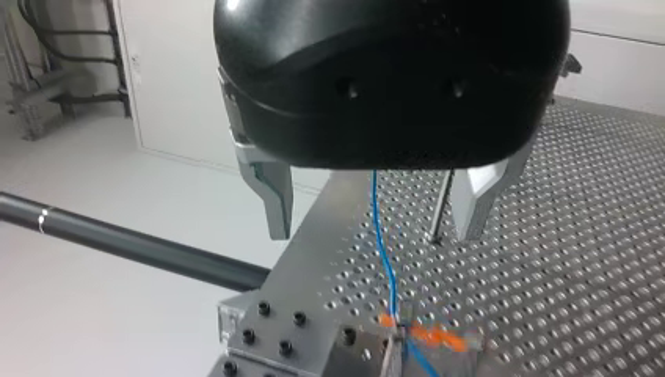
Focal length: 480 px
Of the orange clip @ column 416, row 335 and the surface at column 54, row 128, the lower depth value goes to the orange clip @ column 416, row 335.
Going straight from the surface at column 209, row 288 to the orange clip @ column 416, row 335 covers 1.08 metres.
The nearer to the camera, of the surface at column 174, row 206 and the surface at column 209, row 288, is the surface at column 209, row 288.
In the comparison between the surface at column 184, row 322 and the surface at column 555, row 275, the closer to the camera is the surface at column 555, row 275.
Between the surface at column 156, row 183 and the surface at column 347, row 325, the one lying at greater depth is the surface at column 156, row 183.
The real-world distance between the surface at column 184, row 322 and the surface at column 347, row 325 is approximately 1.01 metres.
